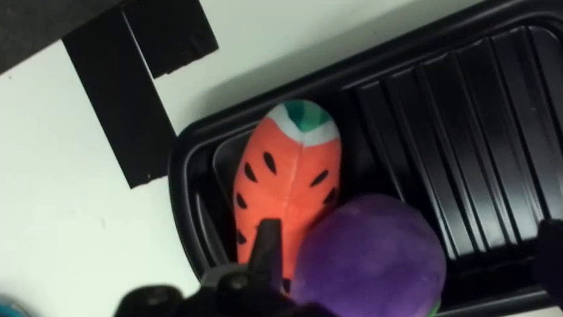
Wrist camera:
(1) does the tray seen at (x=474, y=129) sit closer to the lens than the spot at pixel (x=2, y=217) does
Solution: Yes.
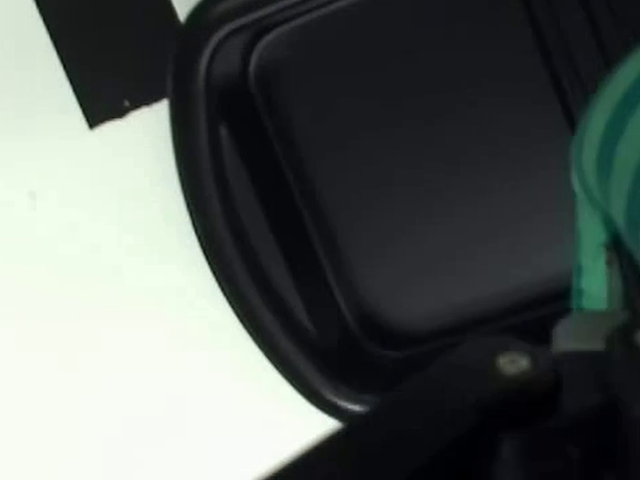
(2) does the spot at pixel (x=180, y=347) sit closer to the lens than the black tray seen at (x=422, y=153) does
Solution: No.
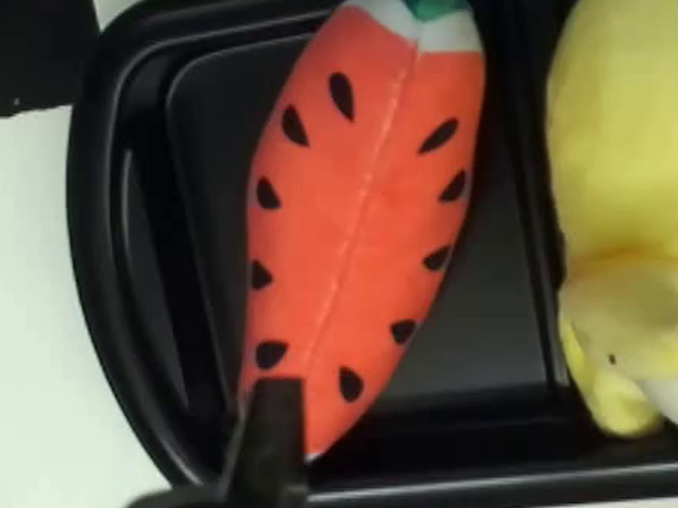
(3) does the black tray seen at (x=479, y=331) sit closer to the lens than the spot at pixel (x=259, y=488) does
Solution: No.
